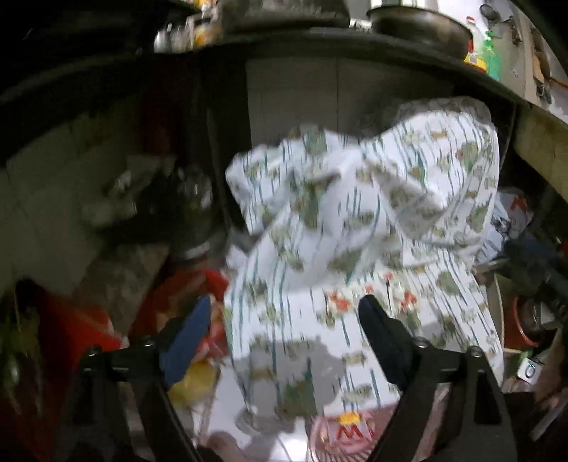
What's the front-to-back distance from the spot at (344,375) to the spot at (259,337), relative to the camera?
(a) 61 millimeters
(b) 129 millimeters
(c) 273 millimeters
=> (a)
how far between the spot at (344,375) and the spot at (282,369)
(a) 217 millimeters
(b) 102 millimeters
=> (b)
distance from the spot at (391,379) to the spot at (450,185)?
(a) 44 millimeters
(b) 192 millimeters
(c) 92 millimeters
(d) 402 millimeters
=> (d)
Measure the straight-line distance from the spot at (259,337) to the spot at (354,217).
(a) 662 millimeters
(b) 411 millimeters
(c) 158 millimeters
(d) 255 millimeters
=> (d)
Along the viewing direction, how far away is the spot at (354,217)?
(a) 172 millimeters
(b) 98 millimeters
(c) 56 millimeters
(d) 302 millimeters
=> (d)
